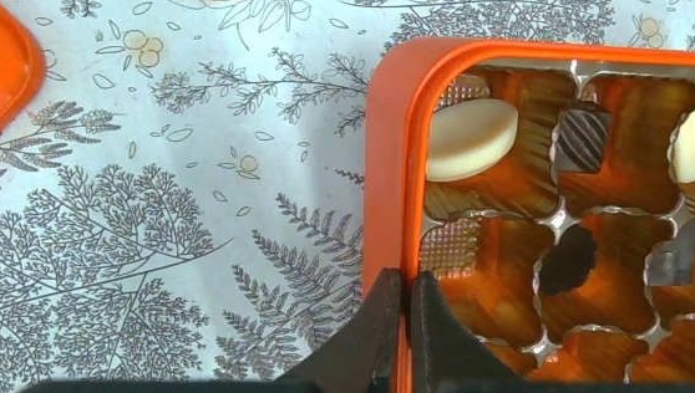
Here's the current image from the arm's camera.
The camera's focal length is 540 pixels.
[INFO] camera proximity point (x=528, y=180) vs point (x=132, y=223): point (x=528, y=180)
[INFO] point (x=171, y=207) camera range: 9.7 inches
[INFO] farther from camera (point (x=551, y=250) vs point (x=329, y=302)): point (x=329, y=302)
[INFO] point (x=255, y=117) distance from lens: 9.8 inches
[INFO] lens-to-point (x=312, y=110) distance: 9.8 inches
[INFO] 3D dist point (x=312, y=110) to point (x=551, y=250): 4.9 inches
